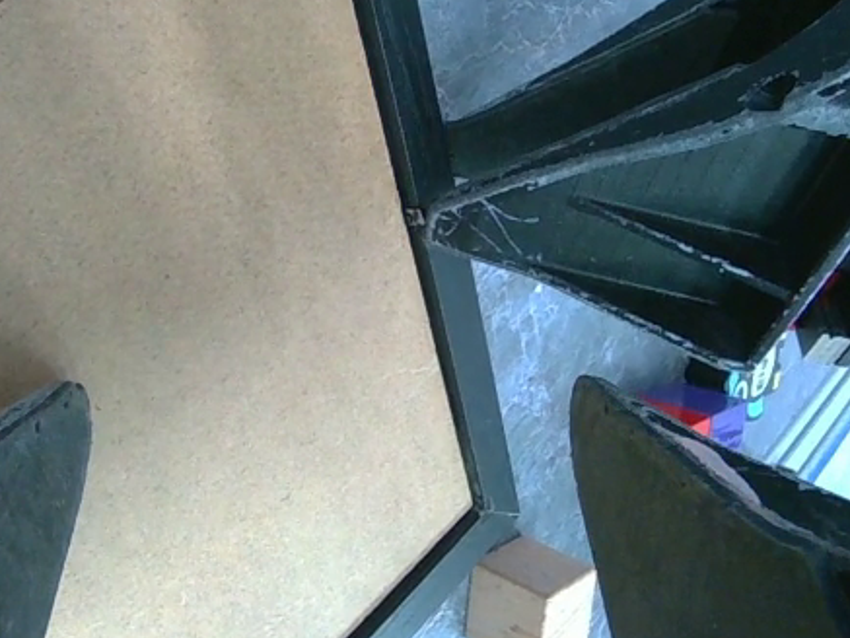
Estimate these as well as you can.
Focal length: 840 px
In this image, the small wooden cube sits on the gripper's right.
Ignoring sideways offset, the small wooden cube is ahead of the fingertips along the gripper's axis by 2.2 cm.
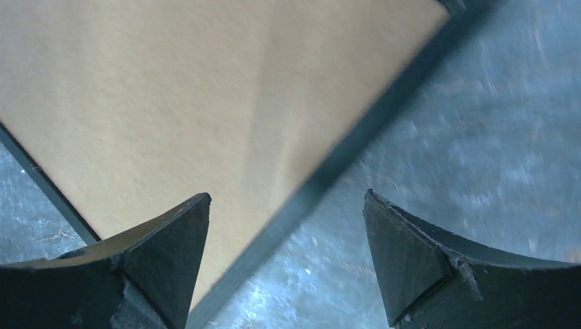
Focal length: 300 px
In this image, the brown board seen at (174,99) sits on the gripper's left.
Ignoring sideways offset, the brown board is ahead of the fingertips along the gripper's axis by 9.5 cm.
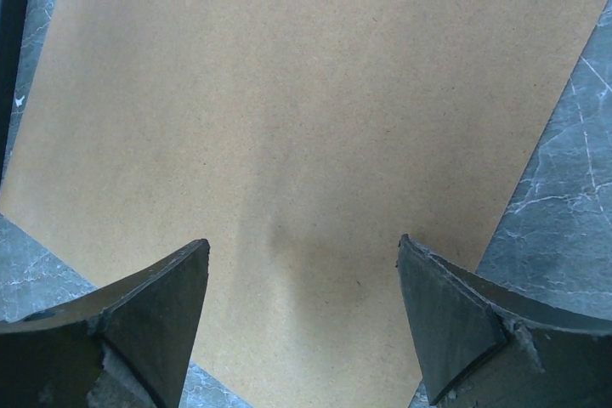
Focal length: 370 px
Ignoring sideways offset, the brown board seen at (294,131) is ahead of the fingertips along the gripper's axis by 5.7 cm.
